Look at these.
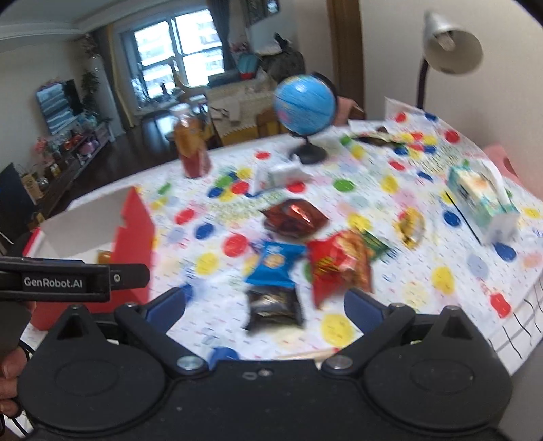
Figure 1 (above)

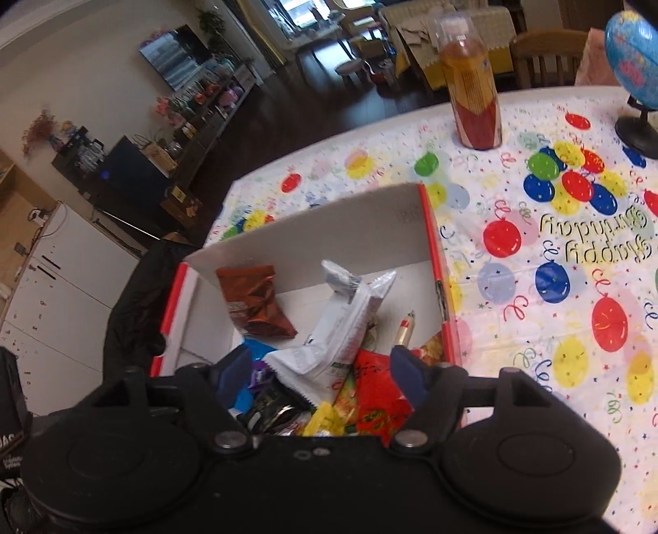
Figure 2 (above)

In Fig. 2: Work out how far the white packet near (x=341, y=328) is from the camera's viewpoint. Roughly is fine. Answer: It's 229 millimetres away.
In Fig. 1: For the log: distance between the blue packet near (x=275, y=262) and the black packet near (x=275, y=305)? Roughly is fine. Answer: Just about 62 millimetres.
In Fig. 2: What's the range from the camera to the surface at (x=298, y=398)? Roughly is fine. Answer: 288 millimetres, roughly.
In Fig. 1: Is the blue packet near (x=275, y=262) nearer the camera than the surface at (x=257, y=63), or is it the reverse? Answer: It's the blue packet near (x=275, y=262).
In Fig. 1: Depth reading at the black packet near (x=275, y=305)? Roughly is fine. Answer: The depth is 300 millimetres.
